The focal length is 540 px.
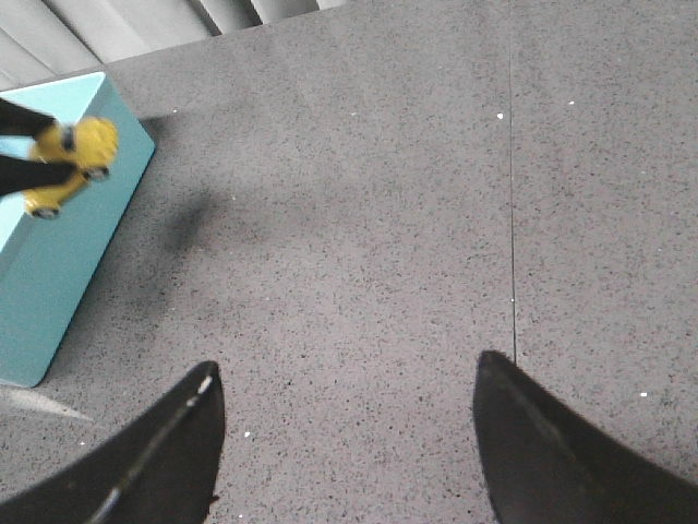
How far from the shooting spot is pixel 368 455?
14.18 inches

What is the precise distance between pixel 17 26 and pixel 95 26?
0.336 feet

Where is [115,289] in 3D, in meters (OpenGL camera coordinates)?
(-0.228, -0.040, -0.533)

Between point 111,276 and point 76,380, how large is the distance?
0.353 feet

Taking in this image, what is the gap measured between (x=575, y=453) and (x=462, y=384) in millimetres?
299

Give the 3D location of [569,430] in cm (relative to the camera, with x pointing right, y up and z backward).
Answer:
(3.4, -2.7, -8.1)

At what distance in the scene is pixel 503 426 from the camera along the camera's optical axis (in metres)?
0.10

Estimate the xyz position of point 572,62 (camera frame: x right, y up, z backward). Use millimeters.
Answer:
(201, 166, -482)

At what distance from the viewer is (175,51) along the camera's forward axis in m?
0.75

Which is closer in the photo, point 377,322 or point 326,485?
point 326,485

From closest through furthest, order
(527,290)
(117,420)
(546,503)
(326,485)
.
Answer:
1. (546,503)
2. (326,485)
3. (527,290)
4. (117,420)

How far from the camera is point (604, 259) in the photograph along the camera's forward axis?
0.38m

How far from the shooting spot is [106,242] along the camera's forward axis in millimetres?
566

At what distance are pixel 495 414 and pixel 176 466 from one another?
0.185 ft

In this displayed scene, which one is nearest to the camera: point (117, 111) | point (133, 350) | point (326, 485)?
point (326, 485)

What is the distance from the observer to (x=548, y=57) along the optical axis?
1.626 ft

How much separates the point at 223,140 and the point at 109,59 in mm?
332

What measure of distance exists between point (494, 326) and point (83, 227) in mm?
405

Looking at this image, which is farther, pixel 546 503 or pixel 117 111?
pixel 117 111

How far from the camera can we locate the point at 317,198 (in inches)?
19.88

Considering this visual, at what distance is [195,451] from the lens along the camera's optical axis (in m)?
0.09

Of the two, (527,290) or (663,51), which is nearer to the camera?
(527,290)

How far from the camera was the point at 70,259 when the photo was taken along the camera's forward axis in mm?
522
